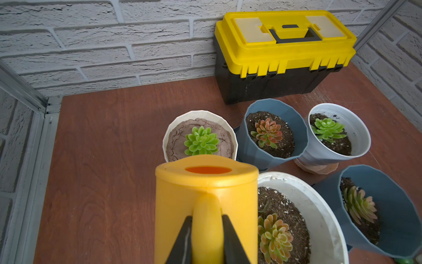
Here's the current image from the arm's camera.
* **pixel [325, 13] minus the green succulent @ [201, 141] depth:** 15.1 cm.
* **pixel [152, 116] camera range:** 44.7 cm.
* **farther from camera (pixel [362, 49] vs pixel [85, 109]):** Pixel [362, 49].
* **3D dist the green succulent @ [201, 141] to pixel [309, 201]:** 20.6 cm.
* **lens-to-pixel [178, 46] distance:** 45.4 cm.
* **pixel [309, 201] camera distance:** 24.5 cm.
